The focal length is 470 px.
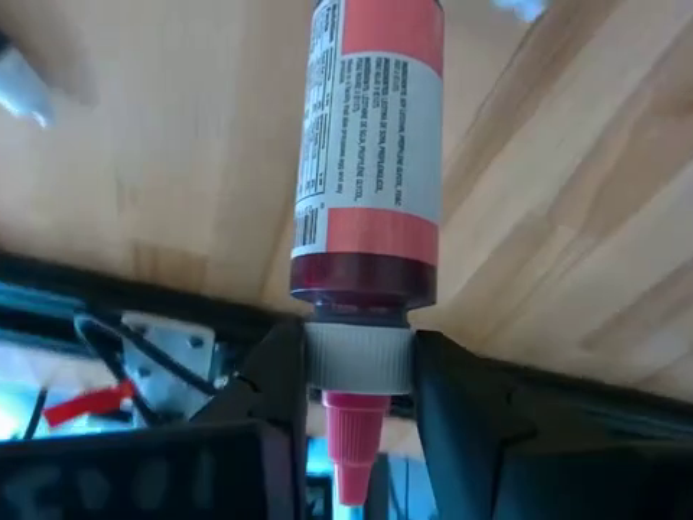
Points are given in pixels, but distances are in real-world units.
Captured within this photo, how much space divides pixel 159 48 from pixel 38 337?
0.232 meters

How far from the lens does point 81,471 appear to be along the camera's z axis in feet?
0.111

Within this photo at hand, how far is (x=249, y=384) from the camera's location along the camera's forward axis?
7.2 cm

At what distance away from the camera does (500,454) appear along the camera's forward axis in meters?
0.069

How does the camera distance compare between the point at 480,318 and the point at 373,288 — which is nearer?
the point at 373,288

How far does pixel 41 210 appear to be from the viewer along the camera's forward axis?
222mm

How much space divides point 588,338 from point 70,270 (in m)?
0.319

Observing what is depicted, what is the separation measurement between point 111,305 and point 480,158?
21.6 centimetres

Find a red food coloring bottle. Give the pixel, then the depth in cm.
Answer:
(370, 145), 10.0 cm

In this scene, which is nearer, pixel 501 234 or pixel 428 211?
pixel 428 211

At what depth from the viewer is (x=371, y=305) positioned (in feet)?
0.331

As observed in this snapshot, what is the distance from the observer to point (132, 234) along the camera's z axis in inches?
9.26

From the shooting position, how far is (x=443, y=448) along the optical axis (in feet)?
0.271

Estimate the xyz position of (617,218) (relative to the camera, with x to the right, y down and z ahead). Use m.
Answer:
(0.128, -0.019, 0.224)

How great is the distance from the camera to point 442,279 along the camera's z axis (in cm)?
26.1

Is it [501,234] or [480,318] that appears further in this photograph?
[480,318]

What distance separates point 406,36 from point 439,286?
0.179 meters

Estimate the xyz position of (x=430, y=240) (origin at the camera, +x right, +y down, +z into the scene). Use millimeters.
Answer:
(18, -4, 104)
